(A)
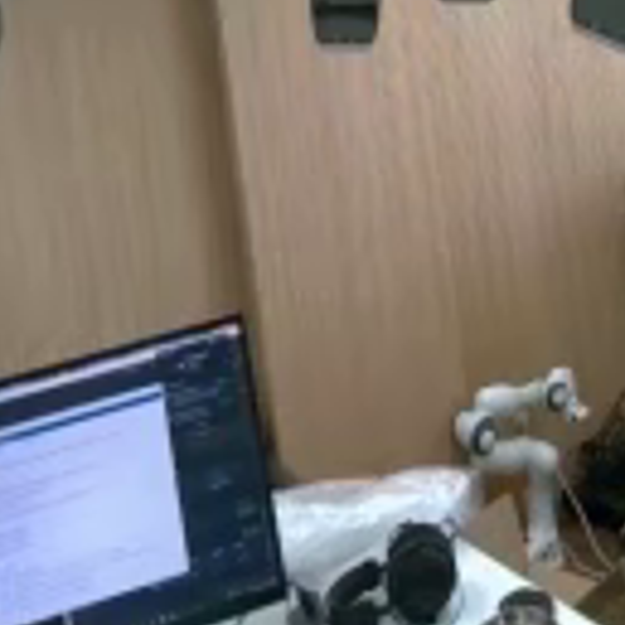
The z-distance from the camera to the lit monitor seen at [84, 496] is 1.0 m.
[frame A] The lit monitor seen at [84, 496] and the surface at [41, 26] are 1.9 m apart.
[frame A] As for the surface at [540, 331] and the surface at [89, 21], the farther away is the surface at [540, 331].
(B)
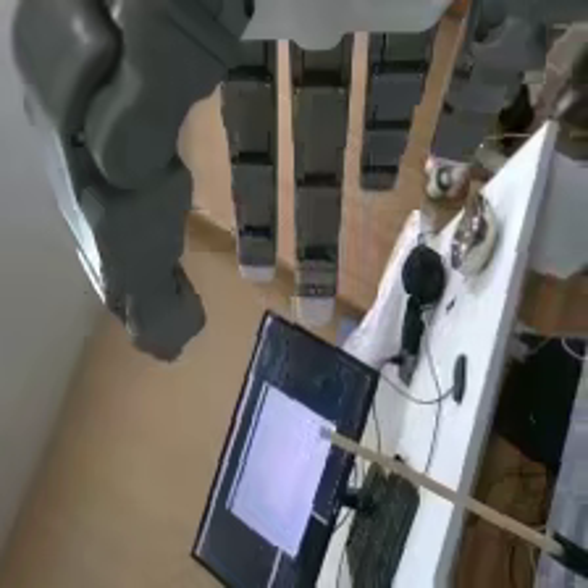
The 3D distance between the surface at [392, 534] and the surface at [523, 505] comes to 1.1 m.
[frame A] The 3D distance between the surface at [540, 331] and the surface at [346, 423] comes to 1.1 m.
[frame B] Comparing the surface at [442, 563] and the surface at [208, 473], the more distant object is the surface at [208, 473].
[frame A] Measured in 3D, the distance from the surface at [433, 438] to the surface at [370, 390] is 0.3 m.
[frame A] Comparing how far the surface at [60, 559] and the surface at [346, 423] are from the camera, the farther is the surface at [346, 423].
